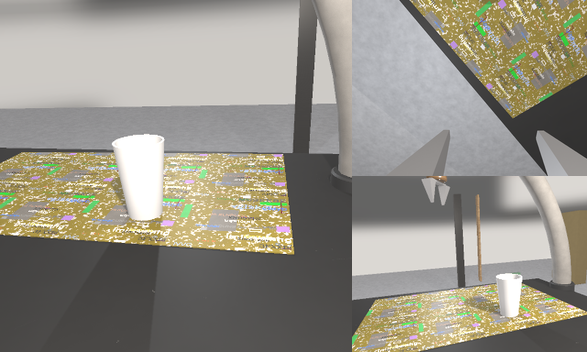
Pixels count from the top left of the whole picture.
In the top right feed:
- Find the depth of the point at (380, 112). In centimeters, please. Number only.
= 140
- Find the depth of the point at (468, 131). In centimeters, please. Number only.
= 144
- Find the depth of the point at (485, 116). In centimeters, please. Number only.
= 136
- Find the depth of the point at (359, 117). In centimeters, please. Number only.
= 144
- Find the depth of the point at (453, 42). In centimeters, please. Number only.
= 42
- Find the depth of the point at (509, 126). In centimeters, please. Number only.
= 53
